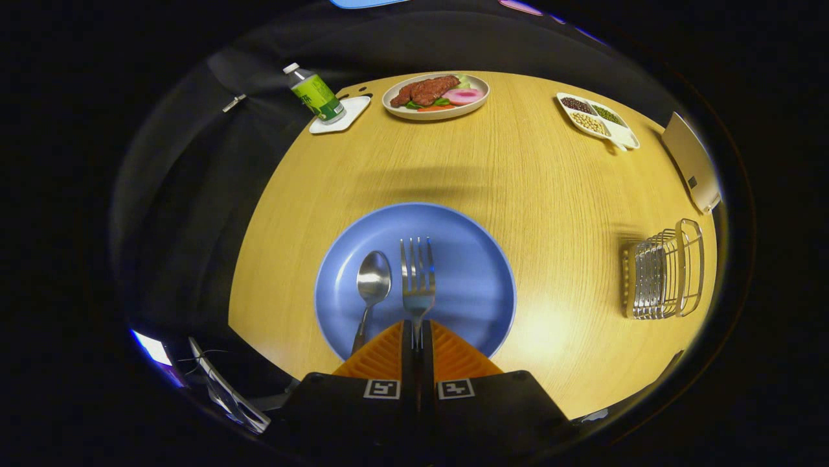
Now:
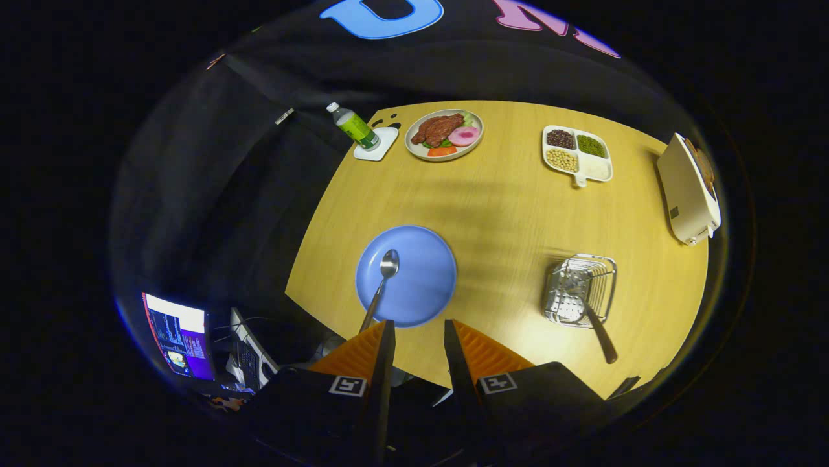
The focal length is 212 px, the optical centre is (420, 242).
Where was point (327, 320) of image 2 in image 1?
[286, 364]
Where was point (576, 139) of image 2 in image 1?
[592, 107]
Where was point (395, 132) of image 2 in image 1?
[366, 100]
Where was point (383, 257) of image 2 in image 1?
[362, 265]
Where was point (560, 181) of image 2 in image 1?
[596, 146]
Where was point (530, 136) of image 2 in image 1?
[542, 101]
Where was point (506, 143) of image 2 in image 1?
[518, 105]
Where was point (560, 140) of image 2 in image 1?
[577, 106]
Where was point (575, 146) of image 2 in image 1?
[595, 113]
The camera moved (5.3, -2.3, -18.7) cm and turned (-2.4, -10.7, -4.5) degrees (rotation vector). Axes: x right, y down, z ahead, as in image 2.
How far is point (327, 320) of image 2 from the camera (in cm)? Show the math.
Same point in image 1: (286, 364)
Lens distortion: too large to triangulate
Estimated depth ≈ 46.7 cm
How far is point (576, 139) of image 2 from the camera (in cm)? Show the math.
Same point in image 1: (592, 107)
Lens distortion: too large to triangulate
Estimated depth ≈ 32.4 cm
